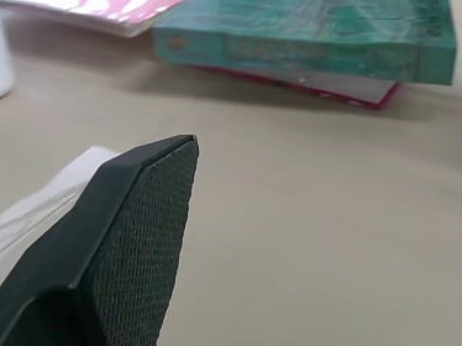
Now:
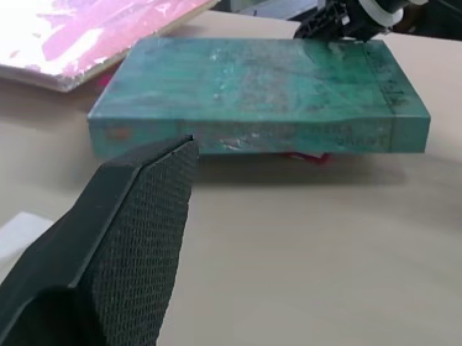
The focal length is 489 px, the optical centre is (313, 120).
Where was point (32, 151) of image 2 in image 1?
[103, 92]
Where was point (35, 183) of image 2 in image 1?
[107, 120]
